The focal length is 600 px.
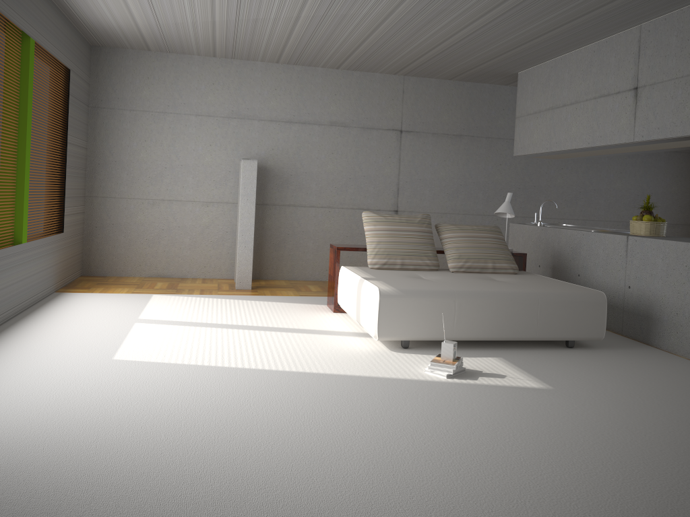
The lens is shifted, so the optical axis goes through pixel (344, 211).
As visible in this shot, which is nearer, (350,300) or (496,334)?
(496,334)

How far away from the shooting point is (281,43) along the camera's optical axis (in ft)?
24.5

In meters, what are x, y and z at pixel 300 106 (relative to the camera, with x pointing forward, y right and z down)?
(8.70, -0.65, -1.52)

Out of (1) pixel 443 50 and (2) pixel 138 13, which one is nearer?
(2) pixel 138 13

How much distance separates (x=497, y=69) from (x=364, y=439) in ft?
20.9

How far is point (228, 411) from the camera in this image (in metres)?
3.39

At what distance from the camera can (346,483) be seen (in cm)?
261

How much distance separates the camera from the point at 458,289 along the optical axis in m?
5.10

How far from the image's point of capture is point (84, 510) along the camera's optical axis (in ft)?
7.50

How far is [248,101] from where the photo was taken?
8543 mm

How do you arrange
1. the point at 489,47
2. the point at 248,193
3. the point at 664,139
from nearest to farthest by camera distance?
the point at 664,139, the point at 489,47, the point at 248,193

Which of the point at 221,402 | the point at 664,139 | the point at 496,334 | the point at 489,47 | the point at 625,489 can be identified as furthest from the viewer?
the point at 489,47

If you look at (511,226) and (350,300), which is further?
(511,226)

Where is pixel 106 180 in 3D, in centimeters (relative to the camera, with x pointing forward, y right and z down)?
(818, -327, -41)

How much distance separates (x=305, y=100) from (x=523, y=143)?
3.16 metres

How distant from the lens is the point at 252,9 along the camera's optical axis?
20.2 feet

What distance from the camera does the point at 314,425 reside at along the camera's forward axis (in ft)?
10.7

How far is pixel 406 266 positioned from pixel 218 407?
3175mm

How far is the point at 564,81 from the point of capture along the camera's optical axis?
23.9ft

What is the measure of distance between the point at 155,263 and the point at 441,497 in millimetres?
6597

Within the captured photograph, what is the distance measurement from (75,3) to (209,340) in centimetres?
389

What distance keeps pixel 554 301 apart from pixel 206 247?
5031 millimetres

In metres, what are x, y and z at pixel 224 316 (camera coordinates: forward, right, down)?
(5.99, -1.22, 1.06)
